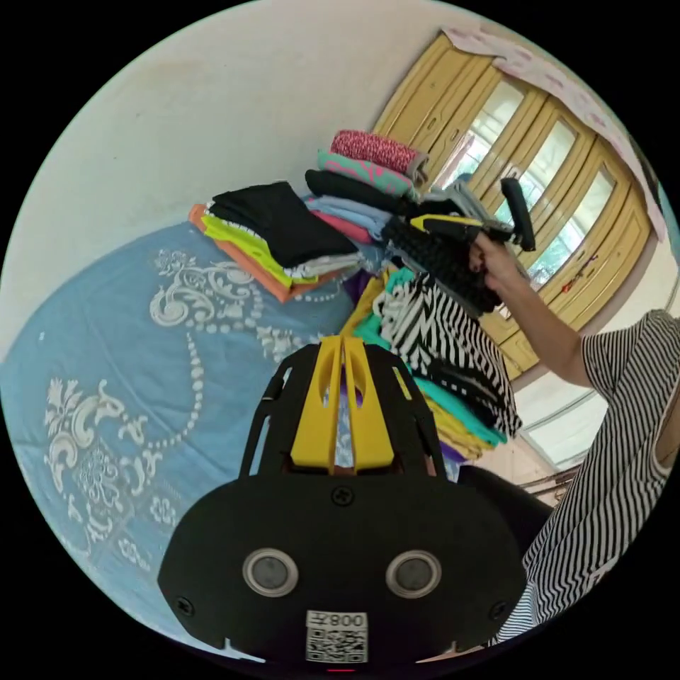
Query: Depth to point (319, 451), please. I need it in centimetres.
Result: I'd say 6.4 centimetres.
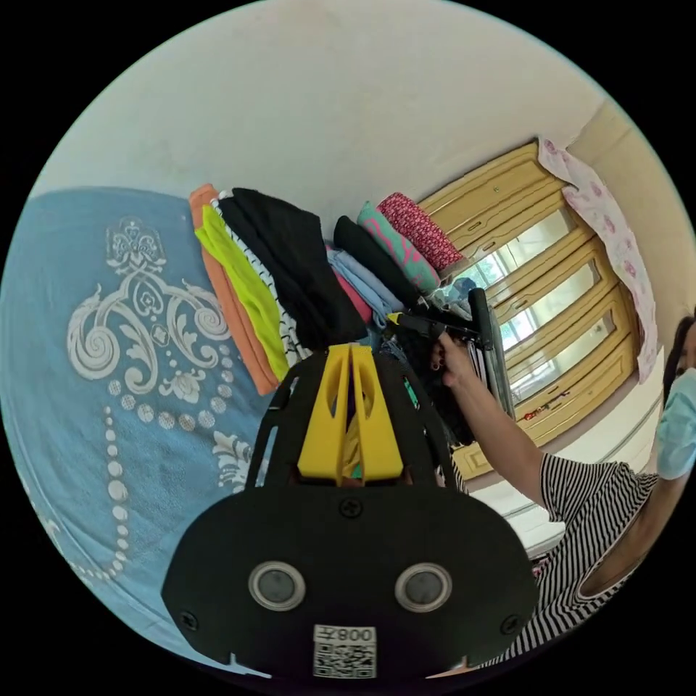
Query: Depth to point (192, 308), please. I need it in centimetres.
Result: I'd say 23.5 centimetres.
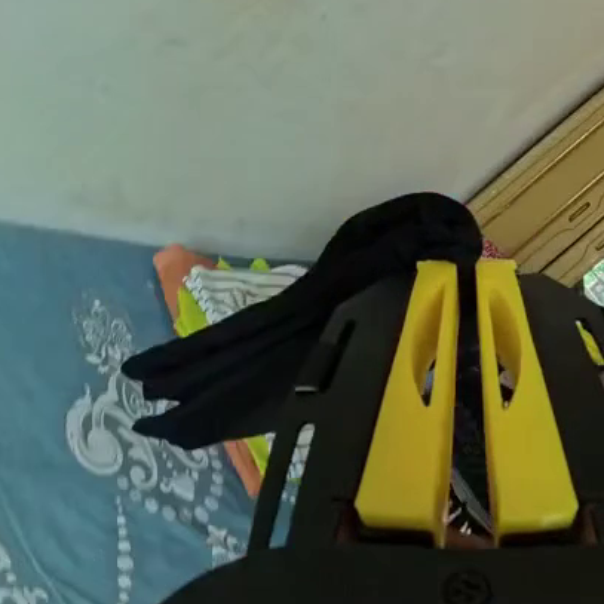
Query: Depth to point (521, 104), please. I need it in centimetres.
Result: I'd say 106.2 centimetres.
